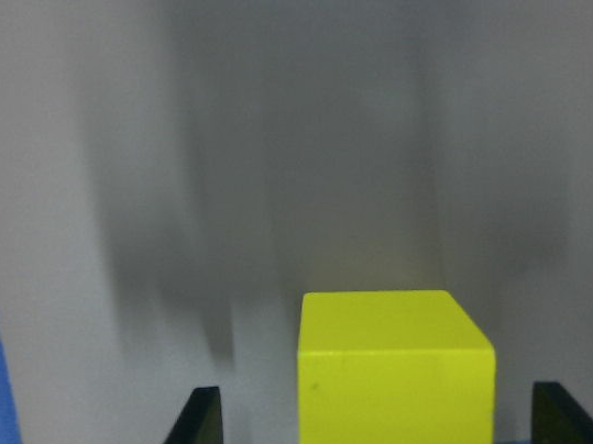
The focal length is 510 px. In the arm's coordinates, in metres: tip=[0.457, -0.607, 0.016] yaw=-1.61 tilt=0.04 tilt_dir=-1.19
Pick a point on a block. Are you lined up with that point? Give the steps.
Block: pixel (395, 372)
Spot straight below the gripper: (373, 395)
Gap right in the picture ≈ 0.002 m
Gap up in the picture ≈ 0.021 m
Picture right, in the arm's axes = (cos(yaw), sin(yaw)) = (cos(-1.61), sin(-1.61)) = (-0.039, -0.999)
Picture up, in the arm's axes = (-sin(yaw), cos(yaw)) = (0.999, -0.039)
Move = gap right * picture right + gap up * picture up = 0.002 * (-0.039, -0.999) + 0.021 * (0.999, -0.039) = (0.021, -0.003) m
New position = tip + move = (0.457, -0.607) + (0.021, -0.003) = (0.478, -0.610) m
Distance to move = sqrt(0.021^2 + (-0.003)^2) = 0.021 m
Lined up (within 0.02 m)? 0.021 >= 0.02, so no
